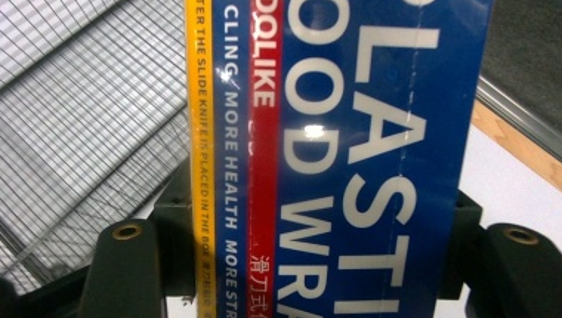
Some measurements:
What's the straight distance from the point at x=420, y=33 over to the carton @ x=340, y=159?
~2.3 centimetres
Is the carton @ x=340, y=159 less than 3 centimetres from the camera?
no
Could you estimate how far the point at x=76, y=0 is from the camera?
~37.3 centimetres
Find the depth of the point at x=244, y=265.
~5.8 centimetres
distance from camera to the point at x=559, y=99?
~115.5 centimetres
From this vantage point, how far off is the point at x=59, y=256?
~29.2 centimetres
